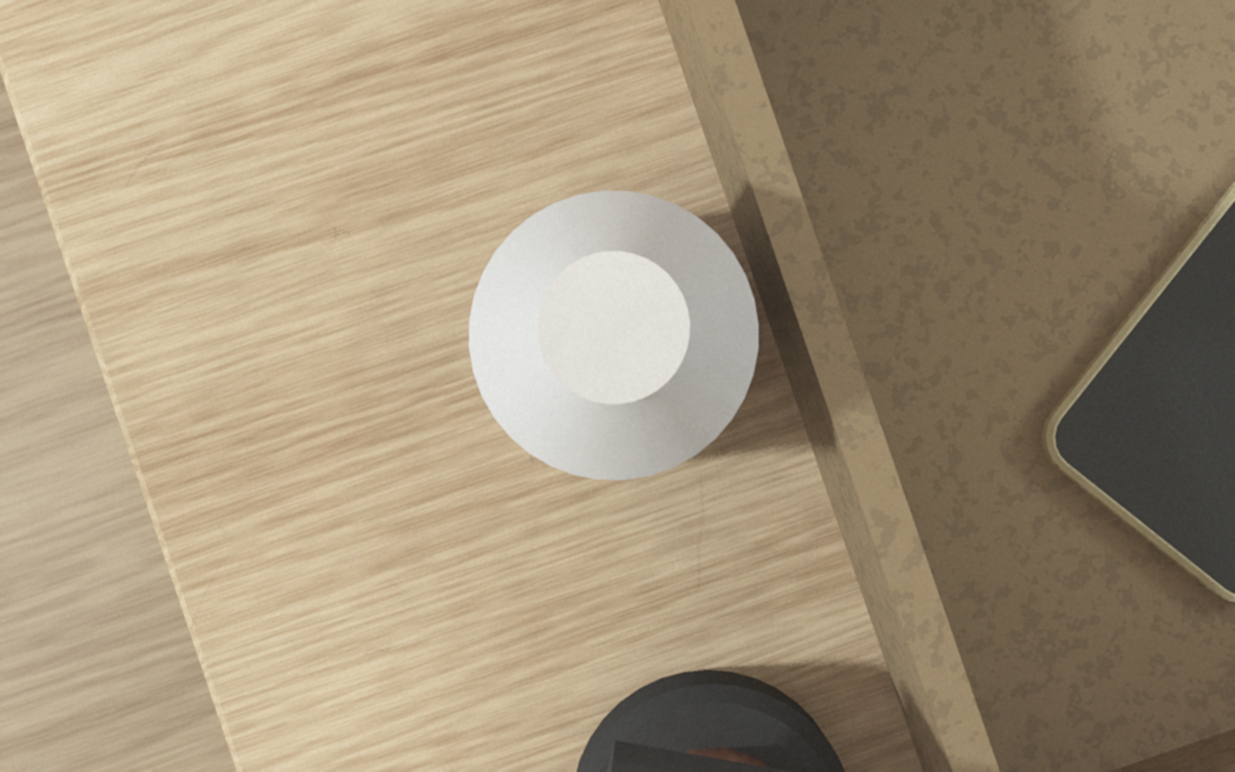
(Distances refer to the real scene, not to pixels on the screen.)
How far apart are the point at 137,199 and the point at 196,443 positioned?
0.067 m

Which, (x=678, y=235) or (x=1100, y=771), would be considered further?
(x=1100, y=771)

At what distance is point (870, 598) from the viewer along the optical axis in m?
0.508

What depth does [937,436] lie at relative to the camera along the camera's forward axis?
0.526 meters

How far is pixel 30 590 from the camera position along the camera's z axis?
113.4cm

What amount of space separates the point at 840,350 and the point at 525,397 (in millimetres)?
79

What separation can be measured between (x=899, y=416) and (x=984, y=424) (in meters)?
0.022

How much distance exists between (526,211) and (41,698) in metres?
0.711

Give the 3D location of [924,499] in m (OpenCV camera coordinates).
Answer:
(0.081, 0.030, 0.526)

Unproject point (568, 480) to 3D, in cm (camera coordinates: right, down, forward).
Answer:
(-1.3, 2.5, 52.9)

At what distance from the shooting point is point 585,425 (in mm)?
416

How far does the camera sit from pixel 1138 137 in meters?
0.527

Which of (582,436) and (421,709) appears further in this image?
(421,709)

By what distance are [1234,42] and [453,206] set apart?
21.1cm

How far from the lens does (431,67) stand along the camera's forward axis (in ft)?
1.739

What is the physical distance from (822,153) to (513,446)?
11.2cm

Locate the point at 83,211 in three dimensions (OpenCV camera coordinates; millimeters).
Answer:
(-142, -46, 530)

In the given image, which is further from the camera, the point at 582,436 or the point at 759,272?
the point at 759,272

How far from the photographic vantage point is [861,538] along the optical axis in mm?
481

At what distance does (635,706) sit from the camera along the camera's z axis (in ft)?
1.633

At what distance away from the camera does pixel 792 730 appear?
1.619 feet
